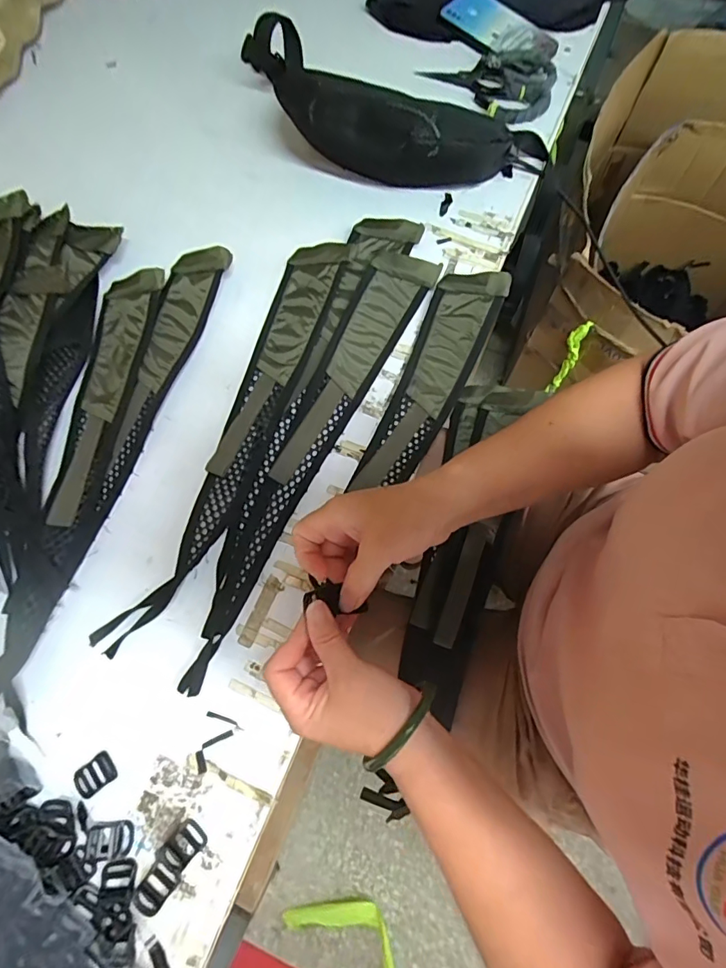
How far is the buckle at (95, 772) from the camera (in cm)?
41.9
